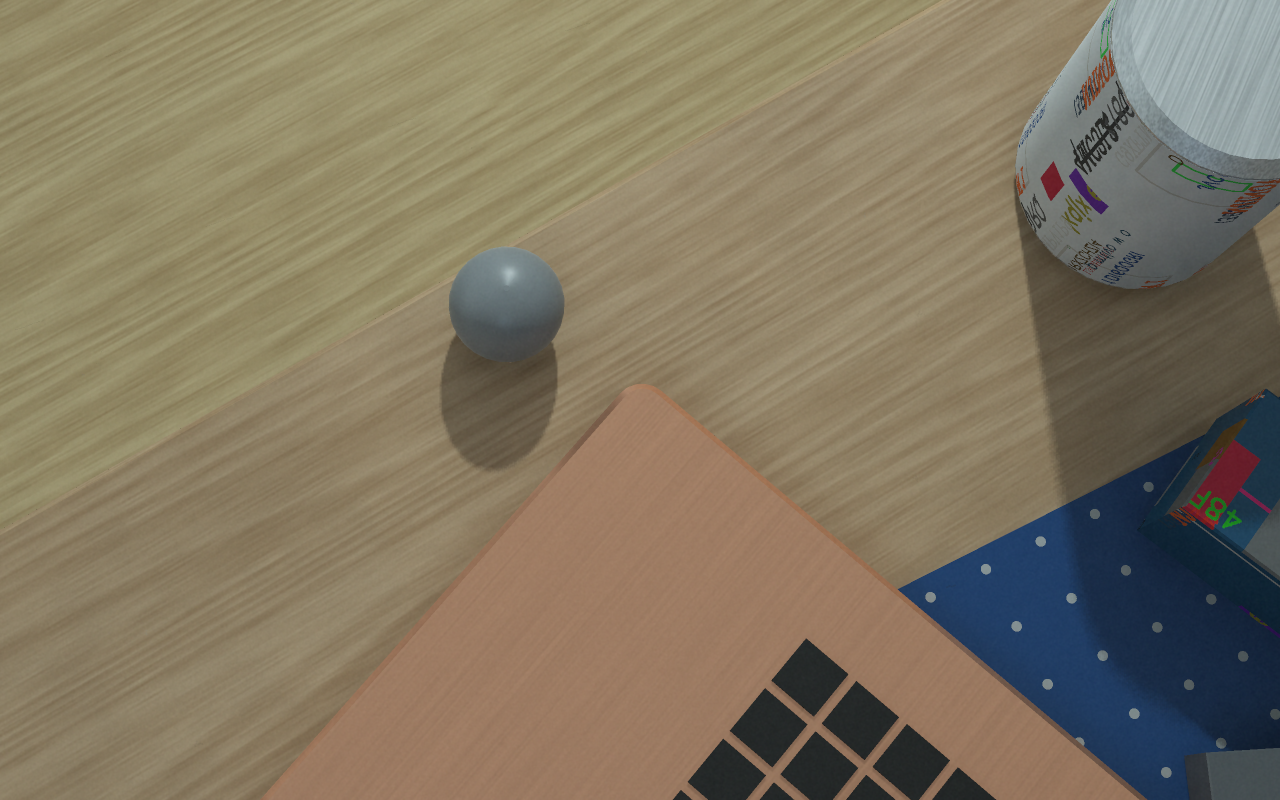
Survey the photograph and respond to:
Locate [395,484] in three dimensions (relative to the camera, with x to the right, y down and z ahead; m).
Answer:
(-0.074, 0.025, 0.581)

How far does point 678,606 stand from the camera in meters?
0.564

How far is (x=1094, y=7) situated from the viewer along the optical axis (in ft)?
2.071

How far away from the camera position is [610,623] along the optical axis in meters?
0.562

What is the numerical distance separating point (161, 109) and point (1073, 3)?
3.028ft

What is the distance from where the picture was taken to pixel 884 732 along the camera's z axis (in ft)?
1.832

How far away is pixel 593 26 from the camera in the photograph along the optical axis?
144.5 centimetres

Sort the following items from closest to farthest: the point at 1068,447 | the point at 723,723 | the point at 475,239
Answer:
the point at 723,723 < the point at 1068,447 < the point at 475,239

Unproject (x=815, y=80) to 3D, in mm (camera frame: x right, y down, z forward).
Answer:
(56, -102, 619)

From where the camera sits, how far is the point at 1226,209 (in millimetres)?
530

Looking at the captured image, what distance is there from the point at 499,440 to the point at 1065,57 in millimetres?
223

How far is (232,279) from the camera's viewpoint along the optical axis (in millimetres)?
1383

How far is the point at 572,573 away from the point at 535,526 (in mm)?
18

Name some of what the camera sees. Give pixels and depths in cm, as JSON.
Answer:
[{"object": "ball", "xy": [506, 304], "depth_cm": 56.0}]

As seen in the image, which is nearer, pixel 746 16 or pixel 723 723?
pixel 723 723

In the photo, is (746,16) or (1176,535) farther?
(746,16)

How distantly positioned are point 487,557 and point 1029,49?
0.794 ft

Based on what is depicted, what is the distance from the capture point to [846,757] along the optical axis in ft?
1.828
